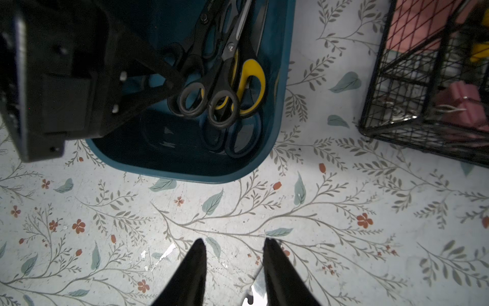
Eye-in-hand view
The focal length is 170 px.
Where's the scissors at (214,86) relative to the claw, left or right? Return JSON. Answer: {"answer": "left"}
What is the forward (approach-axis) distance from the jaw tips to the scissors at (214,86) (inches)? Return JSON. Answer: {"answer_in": 4.1}
